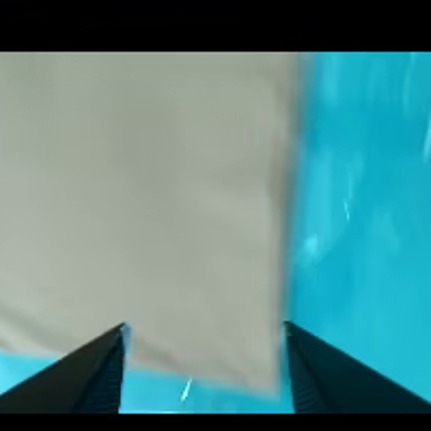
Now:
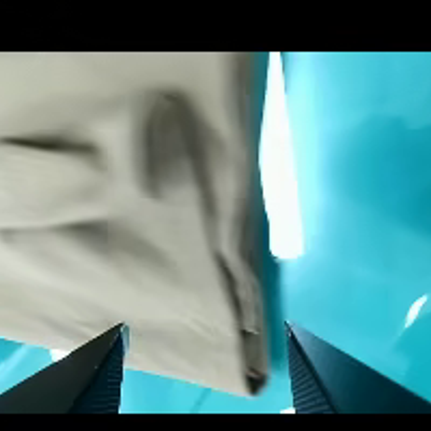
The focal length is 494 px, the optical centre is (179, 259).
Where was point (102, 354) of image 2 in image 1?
on the gripper
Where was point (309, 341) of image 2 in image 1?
on the gripper
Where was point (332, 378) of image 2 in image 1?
on the gripper
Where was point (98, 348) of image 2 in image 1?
on the gripper
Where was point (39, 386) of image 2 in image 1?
on the gripper
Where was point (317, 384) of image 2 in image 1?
on the gripper
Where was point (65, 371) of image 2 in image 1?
on the gripper
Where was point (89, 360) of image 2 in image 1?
on the gripper
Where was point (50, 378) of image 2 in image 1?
on the gripper
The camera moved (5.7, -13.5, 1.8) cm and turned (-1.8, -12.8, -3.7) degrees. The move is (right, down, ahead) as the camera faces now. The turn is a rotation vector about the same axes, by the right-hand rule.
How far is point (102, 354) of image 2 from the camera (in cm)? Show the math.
In image 1: it moves with the camera, so can't triangulate
Estimated depth ~ 13.5 cm
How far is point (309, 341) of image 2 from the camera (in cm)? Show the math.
In image 1: it moves with the camera, so can't triangulate
Estimated depth ~ 15.3 cm
